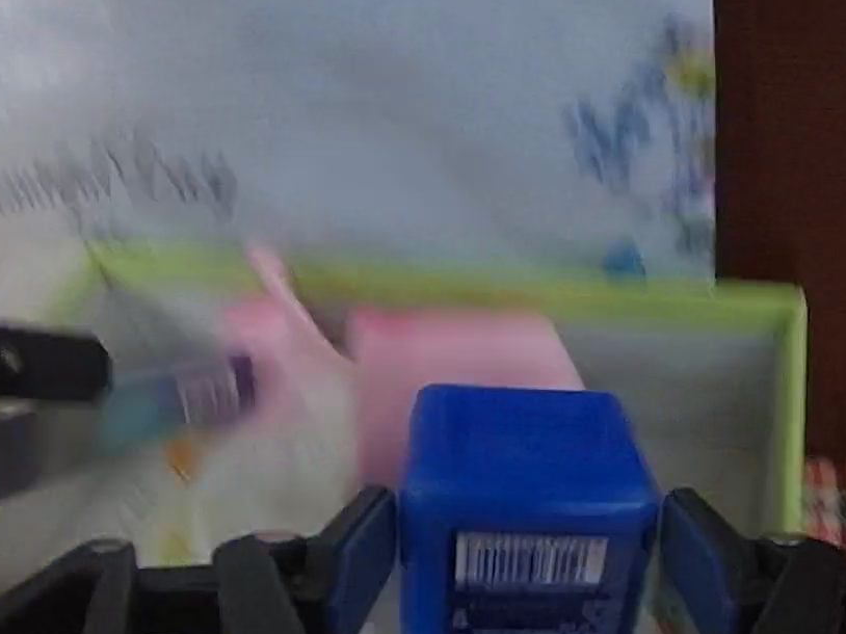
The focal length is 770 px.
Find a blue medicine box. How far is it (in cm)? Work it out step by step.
Pixel: (526, 502)
Endpoints: (400, 531), (653, 535)
Span in the image = √((653 − 400)² + (535 − 531)²) = 253 px
Actual span ≈ 4.1 cm
Distance from the camera = focal length × actual span ÷ span in the image = 770 × 4.1 ÷ 253 = 12.5 cm
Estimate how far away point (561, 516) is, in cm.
11.8
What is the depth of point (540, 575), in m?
0.121
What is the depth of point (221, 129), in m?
0.224
